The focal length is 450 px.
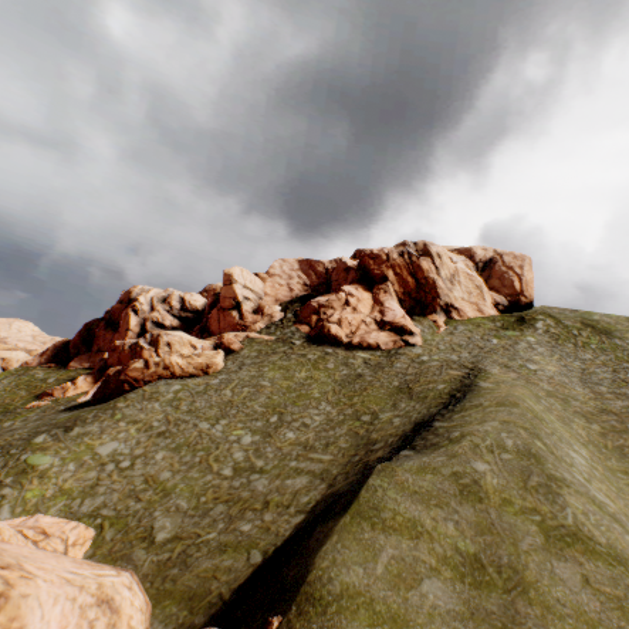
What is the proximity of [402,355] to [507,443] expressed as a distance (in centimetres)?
2651

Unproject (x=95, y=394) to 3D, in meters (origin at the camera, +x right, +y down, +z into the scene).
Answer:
(-19.35, 7.33, 43.40)

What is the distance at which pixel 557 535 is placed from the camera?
14635 millimetres

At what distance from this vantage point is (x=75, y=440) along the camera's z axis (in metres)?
32.2

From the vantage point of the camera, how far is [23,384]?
5728cm

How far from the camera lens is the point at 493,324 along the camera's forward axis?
175ft

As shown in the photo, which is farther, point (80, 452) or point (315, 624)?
point (80, 452)

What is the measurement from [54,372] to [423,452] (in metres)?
54.4

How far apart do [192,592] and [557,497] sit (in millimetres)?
14813

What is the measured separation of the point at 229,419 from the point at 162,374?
10.1 m

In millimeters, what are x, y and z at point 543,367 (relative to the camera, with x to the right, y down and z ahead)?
(21674, 5059, 40492)

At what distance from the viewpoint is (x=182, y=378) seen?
42.6 m

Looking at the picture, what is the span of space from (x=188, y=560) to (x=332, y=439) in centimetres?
1238

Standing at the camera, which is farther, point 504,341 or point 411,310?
point 411,310

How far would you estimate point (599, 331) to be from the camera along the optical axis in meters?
50.9

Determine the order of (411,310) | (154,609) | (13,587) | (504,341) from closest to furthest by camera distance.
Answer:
(13,587) → (154,609) → (504,341) → (411,310)

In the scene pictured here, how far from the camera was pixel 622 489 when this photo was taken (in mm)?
21482

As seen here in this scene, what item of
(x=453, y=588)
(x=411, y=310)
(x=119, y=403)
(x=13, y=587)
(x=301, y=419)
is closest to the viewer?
(x=13, y=587)

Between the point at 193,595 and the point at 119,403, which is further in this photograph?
the point at 119,403

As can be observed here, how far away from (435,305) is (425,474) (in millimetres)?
40061

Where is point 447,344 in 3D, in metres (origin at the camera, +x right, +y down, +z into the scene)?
(14.52, 3.34, 47.44)

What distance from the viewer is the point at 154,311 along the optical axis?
64.7 metres

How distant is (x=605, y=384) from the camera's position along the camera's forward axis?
38075mm
